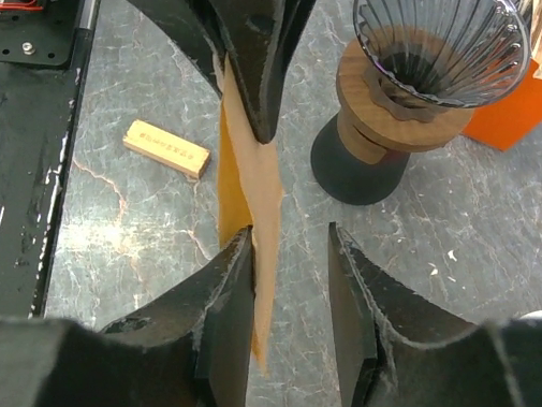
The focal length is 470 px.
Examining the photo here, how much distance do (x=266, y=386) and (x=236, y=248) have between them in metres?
0.289

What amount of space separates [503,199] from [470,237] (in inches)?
2.35

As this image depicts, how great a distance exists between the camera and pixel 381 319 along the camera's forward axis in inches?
2.96

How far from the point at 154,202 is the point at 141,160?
0.140 ft

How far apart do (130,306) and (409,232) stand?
0.255 m

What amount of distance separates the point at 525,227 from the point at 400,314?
436 mm

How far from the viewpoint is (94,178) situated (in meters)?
0.419

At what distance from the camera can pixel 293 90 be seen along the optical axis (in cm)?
47.1

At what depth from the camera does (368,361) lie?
0.069 metres

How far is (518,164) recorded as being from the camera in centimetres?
47.1

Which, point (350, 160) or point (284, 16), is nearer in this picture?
point (284, 16)

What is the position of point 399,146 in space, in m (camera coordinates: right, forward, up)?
(0.086, 0.305, 0.038)

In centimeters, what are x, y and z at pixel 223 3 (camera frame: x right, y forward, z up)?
(-1.2, 11.5, 5.0)

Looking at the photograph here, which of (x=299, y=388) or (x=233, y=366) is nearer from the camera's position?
(x=233, y=366)

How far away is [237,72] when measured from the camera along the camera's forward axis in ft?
0.491

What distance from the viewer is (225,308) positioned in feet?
0.282

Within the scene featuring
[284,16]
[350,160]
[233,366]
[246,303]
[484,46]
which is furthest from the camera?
[350,160]

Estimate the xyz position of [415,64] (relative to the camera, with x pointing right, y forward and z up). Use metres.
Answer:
(0.104, 0.323, 0.099)

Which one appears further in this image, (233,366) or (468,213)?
(468,213)

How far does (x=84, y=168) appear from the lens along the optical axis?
1.380ft

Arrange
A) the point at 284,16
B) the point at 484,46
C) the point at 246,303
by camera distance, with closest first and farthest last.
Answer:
the point at 246,303
the point at 284,16
the point at 484,46

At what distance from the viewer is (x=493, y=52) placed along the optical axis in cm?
28.2

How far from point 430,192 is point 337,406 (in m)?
0.215
